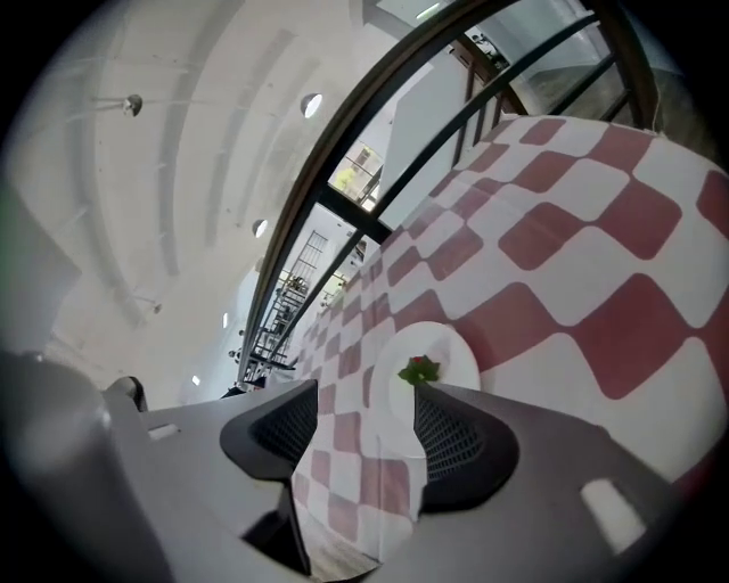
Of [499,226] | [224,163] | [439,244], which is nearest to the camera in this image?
[499,226]

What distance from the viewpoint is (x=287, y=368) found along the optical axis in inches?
51.62

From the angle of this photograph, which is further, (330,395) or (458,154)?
(458,154)

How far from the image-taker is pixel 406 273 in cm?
30.9

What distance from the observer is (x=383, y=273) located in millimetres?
383

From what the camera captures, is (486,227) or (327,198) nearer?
(486,227)

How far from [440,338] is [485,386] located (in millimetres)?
73

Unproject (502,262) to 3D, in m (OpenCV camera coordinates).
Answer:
(0.152, -0.036, 0.159)

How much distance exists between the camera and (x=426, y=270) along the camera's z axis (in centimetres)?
26.4

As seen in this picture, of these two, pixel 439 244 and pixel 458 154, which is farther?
pixel 458 154

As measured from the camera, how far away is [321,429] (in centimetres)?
29.6

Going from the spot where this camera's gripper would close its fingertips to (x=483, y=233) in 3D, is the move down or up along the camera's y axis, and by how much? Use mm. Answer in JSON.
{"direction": "up", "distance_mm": 134}

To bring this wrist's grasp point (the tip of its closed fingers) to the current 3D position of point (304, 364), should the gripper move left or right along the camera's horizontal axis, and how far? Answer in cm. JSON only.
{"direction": "left", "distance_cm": 20.6}

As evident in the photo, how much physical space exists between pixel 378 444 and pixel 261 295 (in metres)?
0.724

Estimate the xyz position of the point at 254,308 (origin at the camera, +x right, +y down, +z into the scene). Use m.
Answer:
(-0.541, 0.063, 0.756)

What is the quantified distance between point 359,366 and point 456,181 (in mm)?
410

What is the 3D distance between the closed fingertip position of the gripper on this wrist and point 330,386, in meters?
0.293

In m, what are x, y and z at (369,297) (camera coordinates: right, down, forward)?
(0.010, 0.006, 0.385)

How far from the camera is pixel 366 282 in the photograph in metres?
0.435

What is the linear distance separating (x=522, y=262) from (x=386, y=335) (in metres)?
0.213

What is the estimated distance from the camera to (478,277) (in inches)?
7.08

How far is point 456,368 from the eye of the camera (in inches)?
6.18

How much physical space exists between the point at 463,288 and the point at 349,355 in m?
0.256

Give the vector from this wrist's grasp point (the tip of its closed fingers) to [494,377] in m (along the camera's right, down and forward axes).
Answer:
(0.121, 0.020, 0.016)

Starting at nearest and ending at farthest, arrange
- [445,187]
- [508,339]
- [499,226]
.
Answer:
[508,339], [499,226], [445,187]

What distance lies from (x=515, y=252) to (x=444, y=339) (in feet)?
0.413

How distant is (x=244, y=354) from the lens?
116.4cm
